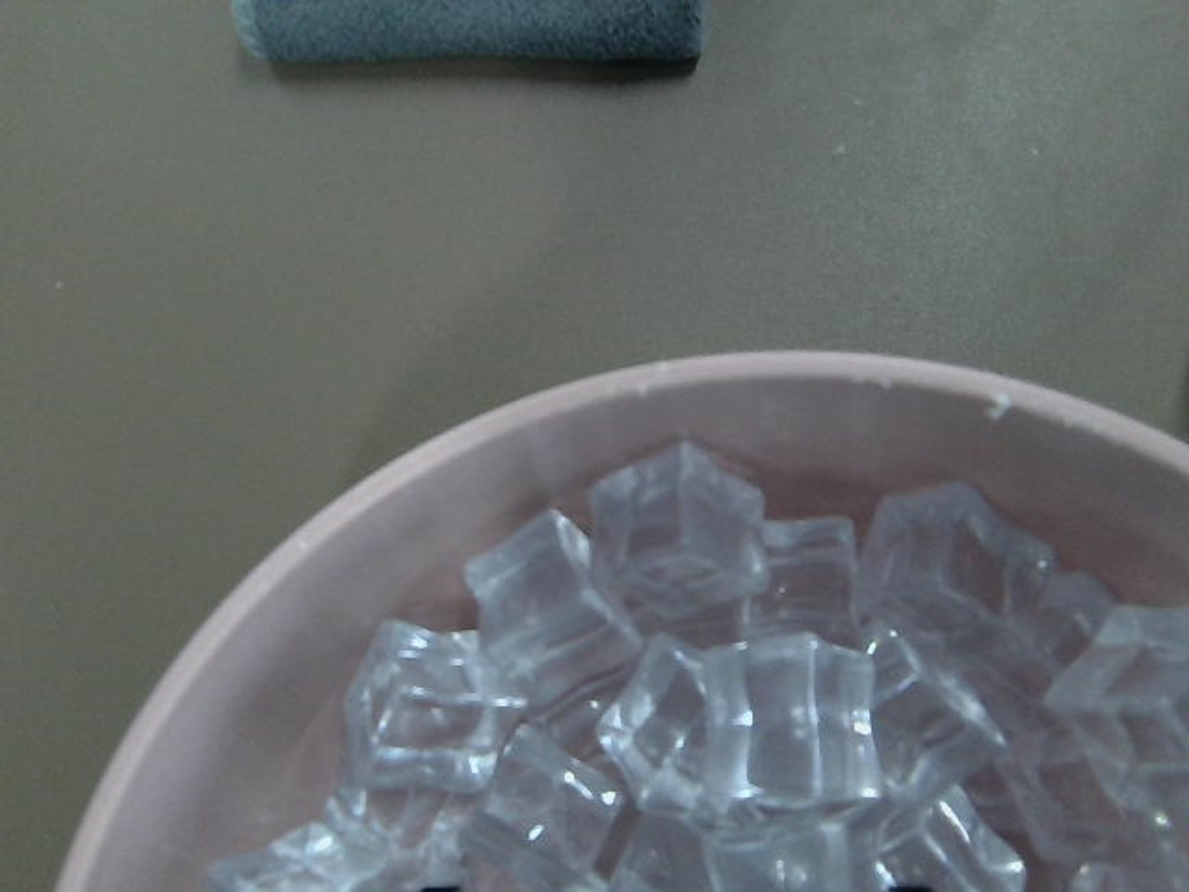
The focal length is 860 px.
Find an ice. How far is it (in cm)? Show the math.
Location: (431, 714)
Endpoints: (344, 702), (520, 712)
Apparent span = √((520 - 344)² + (712 - 702)²) = 176 px
Physical span ≈ 3.0 cm
Distance = focal length · physical span / apparent span = 860 · 3.0 / 176 = 14.7 cm
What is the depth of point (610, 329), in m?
0.218
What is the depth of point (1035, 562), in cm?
13.8
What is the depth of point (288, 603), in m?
0.119
